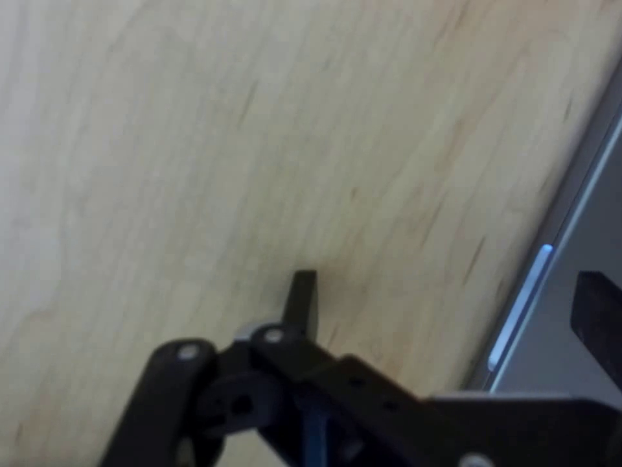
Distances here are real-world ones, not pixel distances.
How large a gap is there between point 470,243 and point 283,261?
0.232 ft

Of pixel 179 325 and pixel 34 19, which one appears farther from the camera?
pixel 179 325

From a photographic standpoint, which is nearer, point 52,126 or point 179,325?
point 52,126

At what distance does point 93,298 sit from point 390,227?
9.3cm

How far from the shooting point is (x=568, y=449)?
8.0 centimetres

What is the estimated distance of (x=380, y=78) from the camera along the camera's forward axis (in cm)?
14.5

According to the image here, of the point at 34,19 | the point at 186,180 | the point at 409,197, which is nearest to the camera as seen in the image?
the point at 34,19

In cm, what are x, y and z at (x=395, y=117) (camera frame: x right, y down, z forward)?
(2.7, -3.7, 15.0)

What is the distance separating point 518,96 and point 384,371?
11.2cm

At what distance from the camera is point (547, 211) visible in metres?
0.179

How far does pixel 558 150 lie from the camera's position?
0.171 metres

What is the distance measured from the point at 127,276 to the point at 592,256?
174 mm

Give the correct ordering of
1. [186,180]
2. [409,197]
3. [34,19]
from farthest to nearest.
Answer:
[409,197] → [186,180] → [34,19]

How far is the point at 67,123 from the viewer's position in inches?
4.97

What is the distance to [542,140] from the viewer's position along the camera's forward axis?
168 mm

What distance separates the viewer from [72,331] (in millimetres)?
143

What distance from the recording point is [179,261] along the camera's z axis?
0.477 ft

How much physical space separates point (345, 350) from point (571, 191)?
108mm

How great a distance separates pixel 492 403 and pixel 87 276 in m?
0.111

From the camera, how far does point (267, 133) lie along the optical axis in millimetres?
141

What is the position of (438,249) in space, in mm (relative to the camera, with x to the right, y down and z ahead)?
(47, 6, 170)

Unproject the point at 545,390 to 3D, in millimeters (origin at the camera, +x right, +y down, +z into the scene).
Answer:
(104, 70, 204)

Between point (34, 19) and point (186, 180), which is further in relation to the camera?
point (186, 180)
